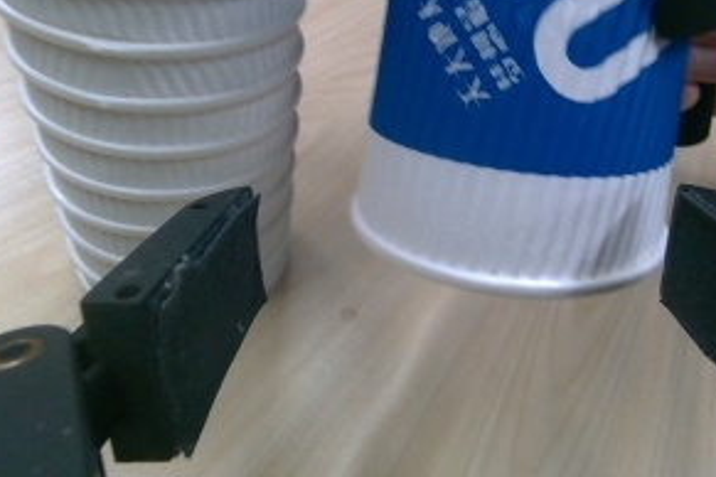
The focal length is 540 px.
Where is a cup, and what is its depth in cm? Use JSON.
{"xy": [510, 200], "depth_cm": 10.1}
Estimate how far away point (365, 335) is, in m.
0.20
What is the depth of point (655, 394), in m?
0.20
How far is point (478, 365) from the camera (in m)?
0.20
